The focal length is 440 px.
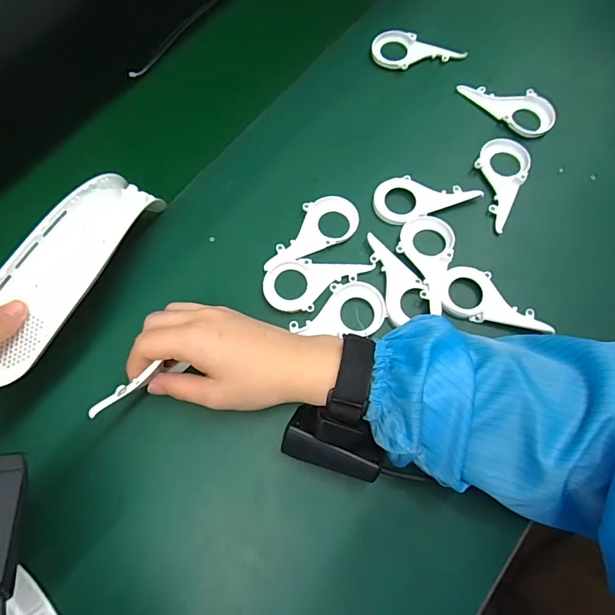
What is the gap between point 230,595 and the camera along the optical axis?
30.5cm

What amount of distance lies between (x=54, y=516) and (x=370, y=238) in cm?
32.7

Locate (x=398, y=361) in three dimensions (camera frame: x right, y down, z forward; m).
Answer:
(0.060, 0.036, 0.290)

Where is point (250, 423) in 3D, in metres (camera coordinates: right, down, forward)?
(-0.044, 0.089, 0.337)

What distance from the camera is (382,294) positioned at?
1.207 feet

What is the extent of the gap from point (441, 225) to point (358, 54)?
208 mm

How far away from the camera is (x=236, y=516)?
1.054ft

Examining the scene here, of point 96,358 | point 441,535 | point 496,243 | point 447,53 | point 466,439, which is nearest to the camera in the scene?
point 466,439

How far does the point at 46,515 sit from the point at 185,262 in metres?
0.22

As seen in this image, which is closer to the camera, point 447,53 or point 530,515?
point 530,515

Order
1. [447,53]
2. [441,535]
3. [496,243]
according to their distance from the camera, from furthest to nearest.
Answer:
[447,53], [496,243], [441,535]

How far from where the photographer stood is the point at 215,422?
1.121 ft

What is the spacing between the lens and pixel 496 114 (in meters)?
0.42

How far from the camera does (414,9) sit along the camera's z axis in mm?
477

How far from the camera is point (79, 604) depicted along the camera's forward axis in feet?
1.00

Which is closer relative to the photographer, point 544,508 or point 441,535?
point 544,508

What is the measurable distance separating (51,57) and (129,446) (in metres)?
1.18

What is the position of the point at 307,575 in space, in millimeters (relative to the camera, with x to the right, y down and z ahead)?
(0, 189, 309)

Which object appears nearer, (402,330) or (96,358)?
(402,330)

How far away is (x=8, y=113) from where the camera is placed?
1.12 meters

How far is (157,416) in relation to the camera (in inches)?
13.69

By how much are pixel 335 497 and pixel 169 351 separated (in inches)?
6.28

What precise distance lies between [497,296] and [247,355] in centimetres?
21.1
